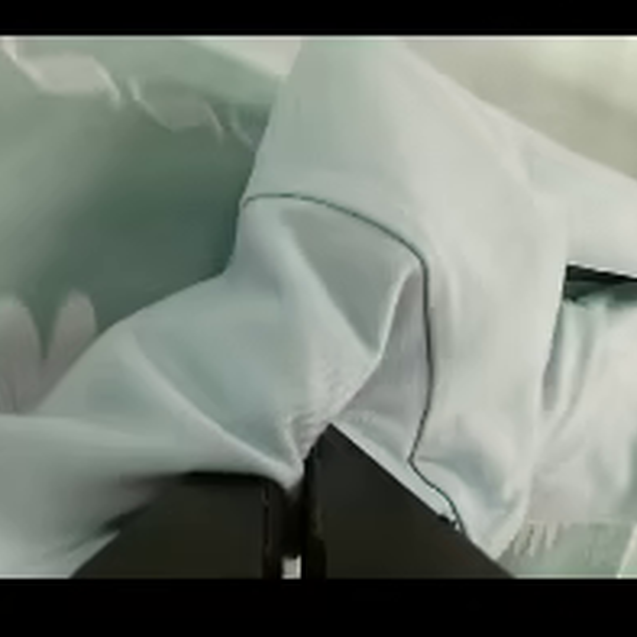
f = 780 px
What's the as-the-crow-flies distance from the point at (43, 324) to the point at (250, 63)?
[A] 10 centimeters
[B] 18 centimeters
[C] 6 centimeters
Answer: [A] 10 centimeters
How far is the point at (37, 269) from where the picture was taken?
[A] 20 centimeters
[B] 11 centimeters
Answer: [A] 20 centimeters
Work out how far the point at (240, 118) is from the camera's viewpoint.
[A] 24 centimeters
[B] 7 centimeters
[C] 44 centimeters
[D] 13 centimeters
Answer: [A] 24 centimeters
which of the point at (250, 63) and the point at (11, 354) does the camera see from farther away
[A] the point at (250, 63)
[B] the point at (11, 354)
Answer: [A] the point at (250, 63)
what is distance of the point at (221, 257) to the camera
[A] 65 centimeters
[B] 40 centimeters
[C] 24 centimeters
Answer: [C] 24 centimeters
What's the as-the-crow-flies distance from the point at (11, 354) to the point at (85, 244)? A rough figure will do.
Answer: 4 centimeters
